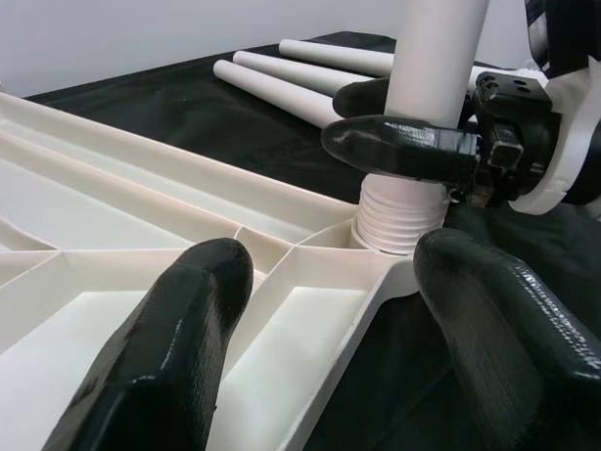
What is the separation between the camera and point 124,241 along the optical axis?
274 mm

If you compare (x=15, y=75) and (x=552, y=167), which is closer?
(x=552, y=167)

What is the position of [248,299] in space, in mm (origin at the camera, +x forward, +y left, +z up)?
(98, 13, -18)

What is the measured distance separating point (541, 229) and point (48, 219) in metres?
0.369

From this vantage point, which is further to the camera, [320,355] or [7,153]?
[7,153]

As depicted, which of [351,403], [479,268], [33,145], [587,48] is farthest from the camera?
[33,145]

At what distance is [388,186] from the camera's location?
21.7 centimetres

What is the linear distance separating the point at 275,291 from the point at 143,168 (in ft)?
0.609

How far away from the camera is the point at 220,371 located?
0.082m

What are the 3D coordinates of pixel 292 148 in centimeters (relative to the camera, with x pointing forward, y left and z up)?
(39.3, 0.8, 7.7)

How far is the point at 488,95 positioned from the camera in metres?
0.192

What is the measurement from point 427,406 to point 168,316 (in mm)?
171

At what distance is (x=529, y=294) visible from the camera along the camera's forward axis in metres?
0.066

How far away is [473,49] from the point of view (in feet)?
0.613

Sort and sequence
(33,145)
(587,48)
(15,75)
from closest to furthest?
(587,48)
(33,145)
(15,75)

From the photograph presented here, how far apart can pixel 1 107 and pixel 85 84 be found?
0.133m

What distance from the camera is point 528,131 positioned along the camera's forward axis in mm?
185

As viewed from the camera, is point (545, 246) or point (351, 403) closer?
point (351, 403)

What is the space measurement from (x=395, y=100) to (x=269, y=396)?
0.157m

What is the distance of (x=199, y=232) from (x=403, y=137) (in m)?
0.149

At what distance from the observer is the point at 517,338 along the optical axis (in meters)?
0.063

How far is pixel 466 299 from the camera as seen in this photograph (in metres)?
0.078

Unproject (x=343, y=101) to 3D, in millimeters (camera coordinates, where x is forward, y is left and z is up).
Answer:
(260, -28, 82)
